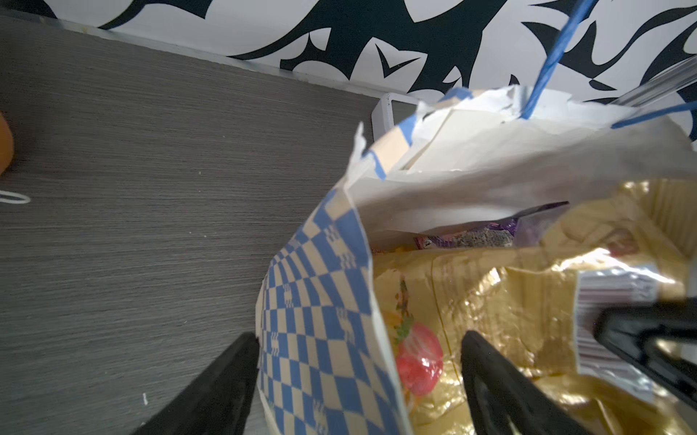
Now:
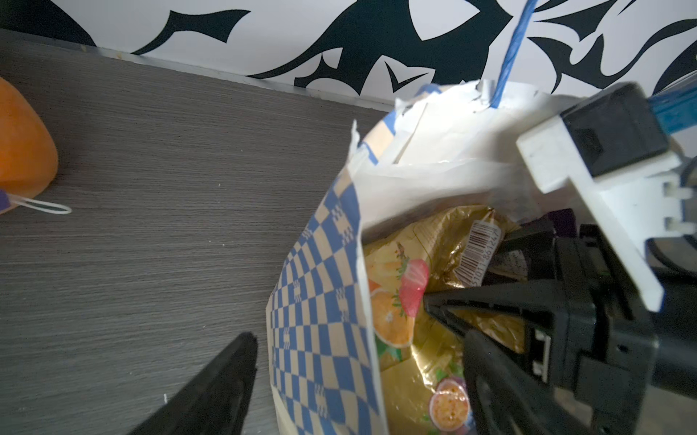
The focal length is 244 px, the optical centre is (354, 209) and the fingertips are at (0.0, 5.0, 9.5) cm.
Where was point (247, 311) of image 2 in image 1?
[232, 305]
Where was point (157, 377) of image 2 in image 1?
[135, 376]
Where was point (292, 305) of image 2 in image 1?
[282, 309]
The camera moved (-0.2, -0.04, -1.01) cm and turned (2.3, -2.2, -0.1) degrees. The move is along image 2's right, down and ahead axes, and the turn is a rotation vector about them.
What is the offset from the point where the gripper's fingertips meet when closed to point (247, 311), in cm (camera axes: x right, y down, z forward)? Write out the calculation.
Same point in image 1: (232, 305)
Lens distortion: small
Corrected for the turn = (232, 305) rotated by (-2.3, 2.2, 0.1) degrees = (241, 314)
Parallax in x = 241 - 247 = -6 px, too small to triangulate
Depth ~ 27.8 cm
Right of the camera ~ -12.3 cm
Down from the camera ~ 11.0 cm
From the fingertips = (right, down, depth) - fingertips = (-12.3, 11.0, 27.8) - (0.0, 5.0, 9.5) = (-12.3, 6.0, 18.3) cm
Between the fingers? no
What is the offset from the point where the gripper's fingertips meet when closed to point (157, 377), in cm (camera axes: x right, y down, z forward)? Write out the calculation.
Same point in image 1: (135, 376)
Lens distortion: small, but non-square pixels can throw off triangulation
Depth ~ 23.6 cm
Right of the camera ~ -19.2 cm
Down from the camera ~ 15.3 cm
From the fingertips = (right, down, depth) - fingertips = (-19.2, 15.3, 23.6) - (0.0, 5.0, 9.5) = (-19.2, 10.3, 14.1) cm
Between the fingers? no
